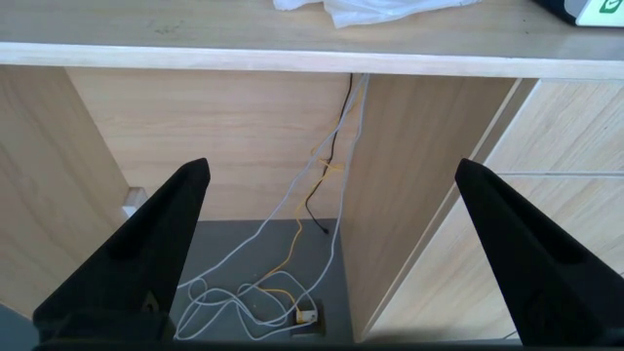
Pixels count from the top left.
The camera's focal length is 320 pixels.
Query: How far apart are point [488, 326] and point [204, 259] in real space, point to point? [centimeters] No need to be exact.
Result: 92
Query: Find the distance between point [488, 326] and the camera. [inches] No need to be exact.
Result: 34
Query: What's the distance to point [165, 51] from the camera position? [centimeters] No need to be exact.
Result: 24
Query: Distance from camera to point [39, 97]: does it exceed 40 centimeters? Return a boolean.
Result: True
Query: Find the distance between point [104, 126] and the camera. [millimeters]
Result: 915
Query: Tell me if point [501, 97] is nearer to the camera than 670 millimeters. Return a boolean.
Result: True
